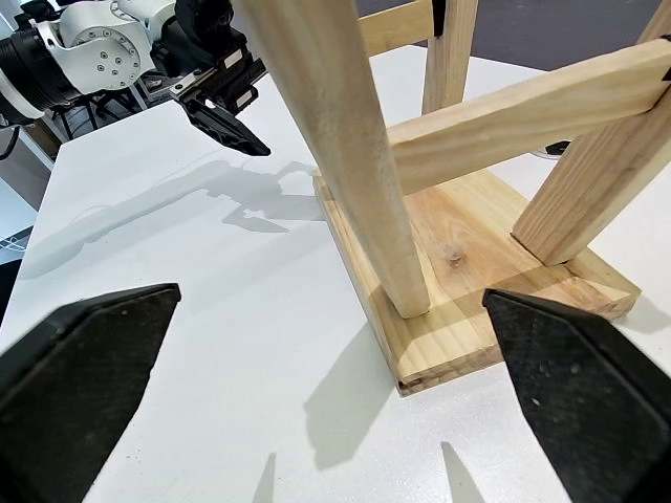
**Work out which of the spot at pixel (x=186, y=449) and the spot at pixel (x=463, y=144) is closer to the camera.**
The spot at pixel (x=463, y=144) is nearer the lens.

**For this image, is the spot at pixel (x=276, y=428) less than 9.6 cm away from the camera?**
No

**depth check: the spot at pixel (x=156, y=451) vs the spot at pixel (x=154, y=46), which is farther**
The spot at pixel (x=154, y=46) is further away.

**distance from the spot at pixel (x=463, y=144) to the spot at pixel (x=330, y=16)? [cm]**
Roughly 6.8 cm.

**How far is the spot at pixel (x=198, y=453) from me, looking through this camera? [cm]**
I'd estimate 18.1 cm.

